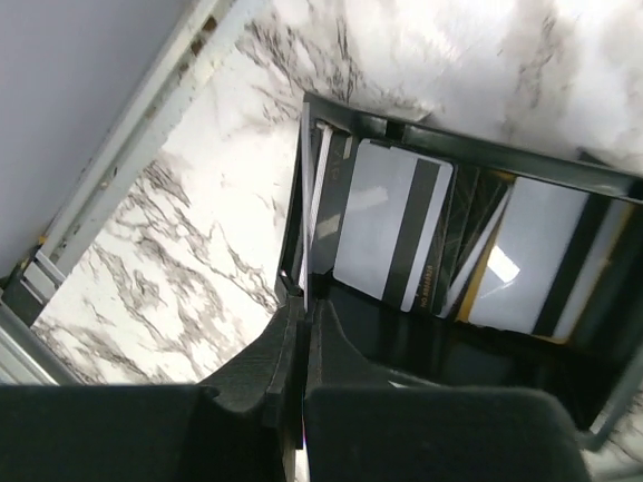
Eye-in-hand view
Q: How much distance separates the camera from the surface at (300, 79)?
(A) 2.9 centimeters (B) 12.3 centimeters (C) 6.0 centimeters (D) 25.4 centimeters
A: (D) 25.4 centimeters
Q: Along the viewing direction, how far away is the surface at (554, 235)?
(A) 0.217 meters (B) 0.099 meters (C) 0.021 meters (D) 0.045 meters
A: (A) 0.217 meters
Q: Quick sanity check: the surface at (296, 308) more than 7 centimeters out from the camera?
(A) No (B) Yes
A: (B) Yes
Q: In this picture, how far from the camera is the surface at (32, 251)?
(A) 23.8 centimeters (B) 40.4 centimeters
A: (B) 40.4 centimeters
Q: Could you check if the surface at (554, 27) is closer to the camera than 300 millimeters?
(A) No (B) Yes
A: (B) Yes
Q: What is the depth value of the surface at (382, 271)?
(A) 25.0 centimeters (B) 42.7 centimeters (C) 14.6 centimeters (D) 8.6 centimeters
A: (A) 25.0 centimeters
